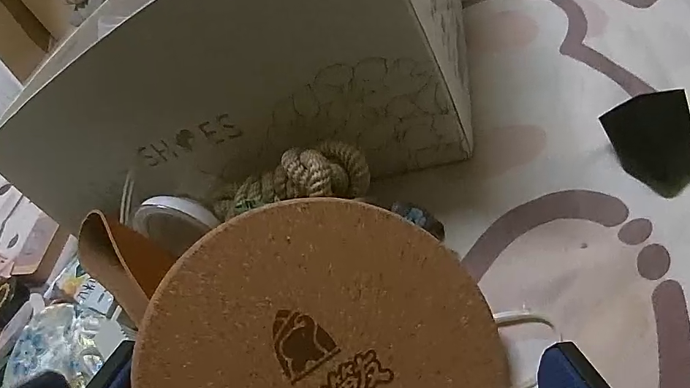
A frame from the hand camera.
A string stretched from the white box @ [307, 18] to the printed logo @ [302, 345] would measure 0.10m.
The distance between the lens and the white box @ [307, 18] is 0.14m.
